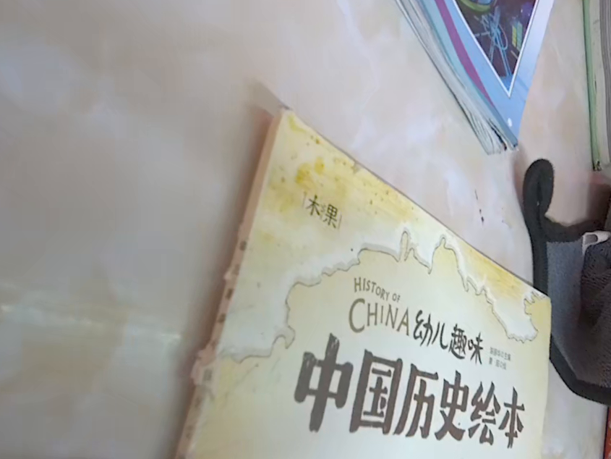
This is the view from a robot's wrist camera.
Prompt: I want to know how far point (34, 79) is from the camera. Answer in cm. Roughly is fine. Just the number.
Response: 9

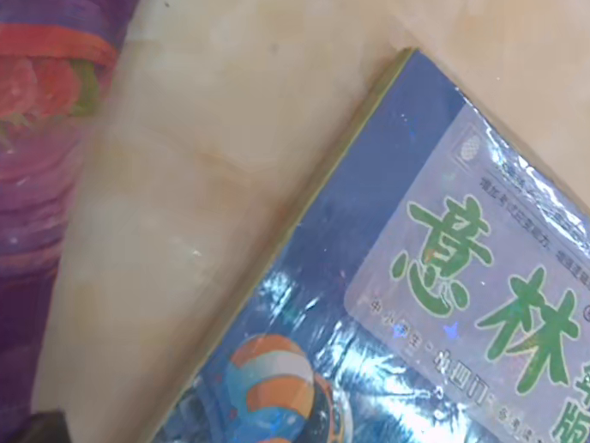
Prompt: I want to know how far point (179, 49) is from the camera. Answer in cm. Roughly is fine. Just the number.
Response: 14

